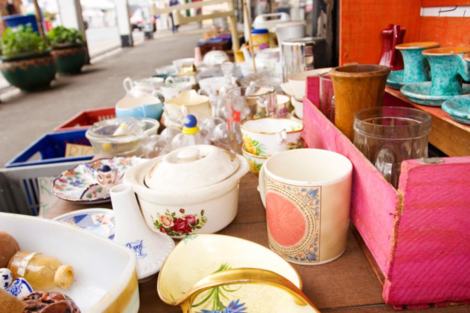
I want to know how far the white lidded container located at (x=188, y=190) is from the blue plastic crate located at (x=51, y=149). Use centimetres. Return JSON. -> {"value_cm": 88.2}
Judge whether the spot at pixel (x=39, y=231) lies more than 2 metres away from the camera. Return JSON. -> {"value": false}
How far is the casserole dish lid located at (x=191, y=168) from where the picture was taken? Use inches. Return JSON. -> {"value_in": 32.4}
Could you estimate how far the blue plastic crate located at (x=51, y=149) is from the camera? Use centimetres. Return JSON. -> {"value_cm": 155.1}
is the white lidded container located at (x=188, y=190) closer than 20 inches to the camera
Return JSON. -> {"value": false}
